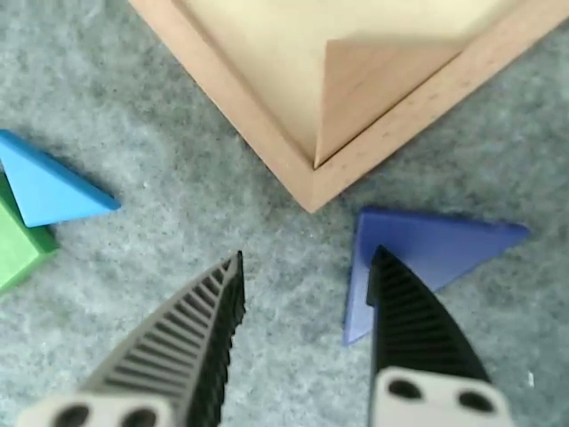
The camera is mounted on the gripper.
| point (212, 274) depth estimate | 10.9 centimeters |
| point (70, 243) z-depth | 13.7 centimeters |
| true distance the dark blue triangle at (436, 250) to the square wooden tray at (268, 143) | 5.8 centimeters |
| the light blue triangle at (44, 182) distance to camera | 12.6 centimeters |
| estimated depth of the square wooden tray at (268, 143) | 11.0 centimeters |
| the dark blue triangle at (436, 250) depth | 11.9 centimeters |
